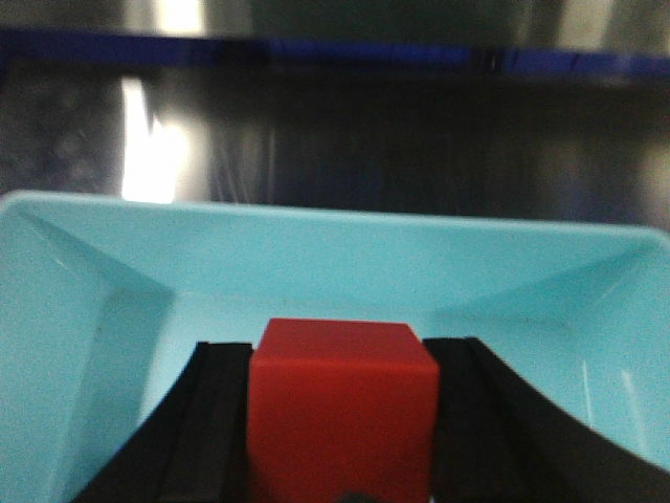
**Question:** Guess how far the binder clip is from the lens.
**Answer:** No binder clip in view.

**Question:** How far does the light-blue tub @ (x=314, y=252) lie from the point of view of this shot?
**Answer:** 0.269 m.

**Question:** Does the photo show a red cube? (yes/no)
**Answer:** Yes.

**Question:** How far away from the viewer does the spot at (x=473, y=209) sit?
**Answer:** 0.363 m.

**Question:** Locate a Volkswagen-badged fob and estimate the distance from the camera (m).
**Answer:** Volkswagen-badged fob not found.

